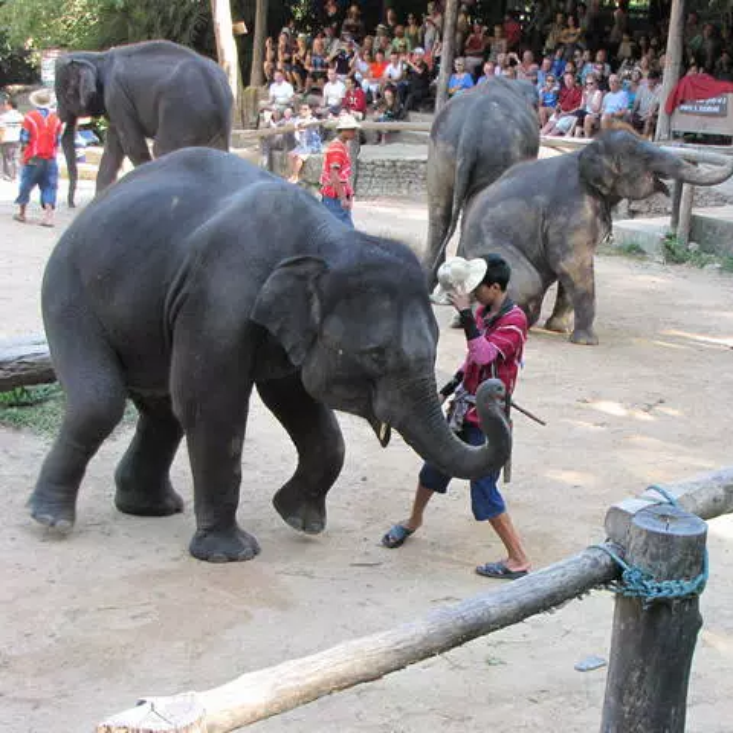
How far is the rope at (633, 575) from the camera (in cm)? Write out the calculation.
Edge pixels: (652, 485), (652, 603)
Actual span: about 27.4 cm
Span in pixels = 603 - 485 = 118 px
Focal length: about 1320 px
Depth = focal length * actual span / span in pixels = 1320 * 27.4 / 118 = 306.5 cm
